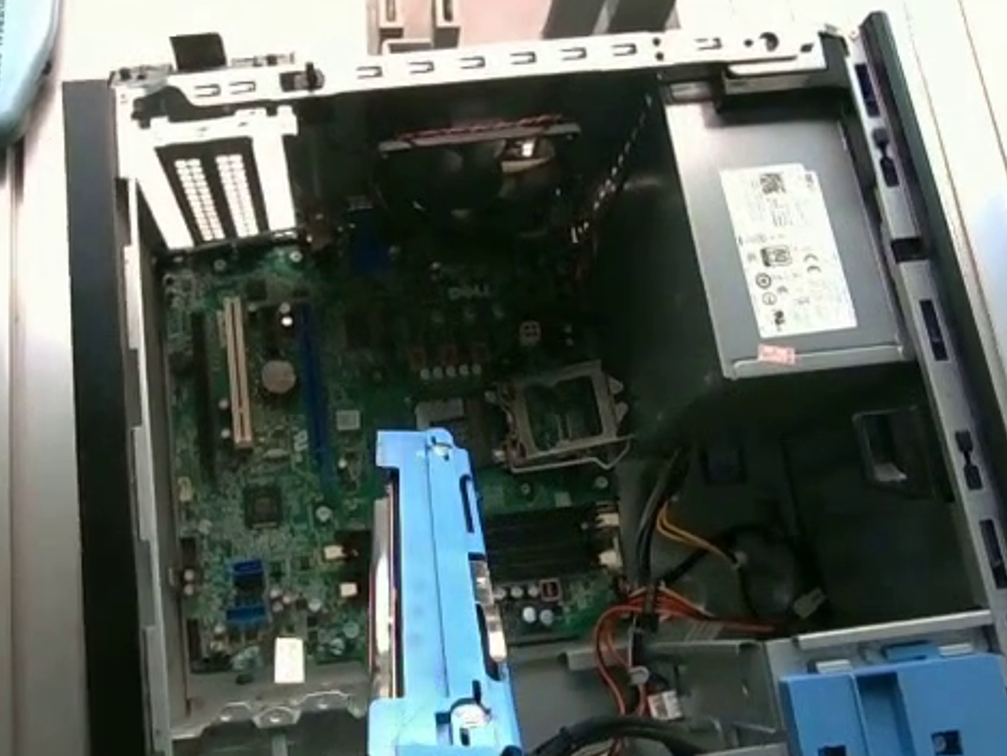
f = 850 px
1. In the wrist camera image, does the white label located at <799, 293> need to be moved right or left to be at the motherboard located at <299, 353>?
Left.
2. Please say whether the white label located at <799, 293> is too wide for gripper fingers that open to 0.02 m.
Yes.
